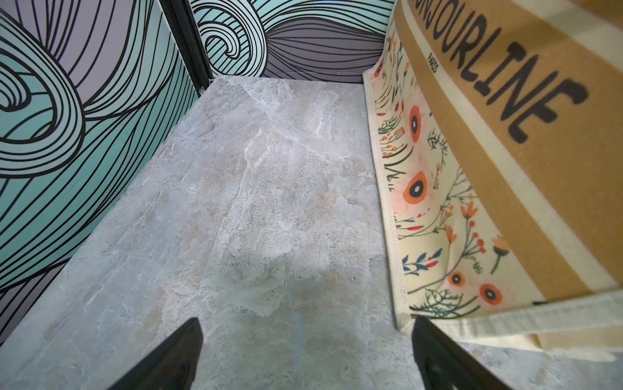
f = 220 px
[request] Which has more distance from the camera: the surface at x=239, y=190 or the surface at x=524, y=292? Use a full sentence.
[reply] For the surface at x=524, y=292 versus the surface at x=239, y=190, the deeper object is the surface at x=239, y=190.
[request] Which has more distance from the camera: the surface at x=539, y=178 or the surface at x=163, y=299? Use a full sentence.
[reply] For the surface at x=163, y=299 versus the surface at x=539, y=178, the deeper object is the surface at x=163, y=299.
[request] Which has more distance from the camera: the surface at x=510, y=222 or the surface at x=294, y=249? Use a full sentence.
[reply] For the surface at x=294, y=249 versus the surface at x=510, y=222, the deeper object is the surface at x=294, y=249.
